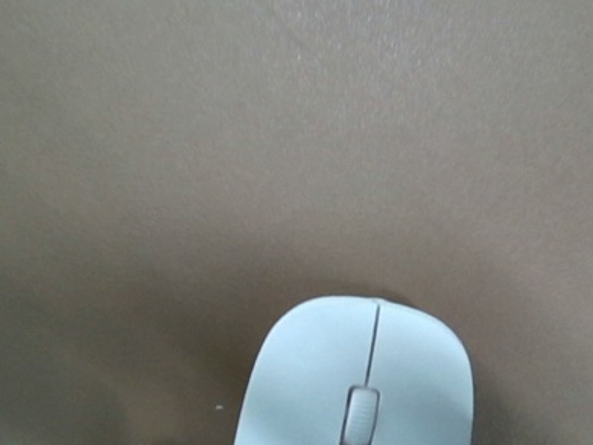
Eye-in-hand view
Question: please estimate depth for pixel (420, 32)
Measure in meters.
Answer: 0.152 m

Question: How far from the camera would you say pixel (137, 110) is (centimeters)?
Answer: 16.2 cm

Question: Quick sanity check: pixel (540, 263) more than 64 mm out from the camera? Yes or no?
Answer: Yes

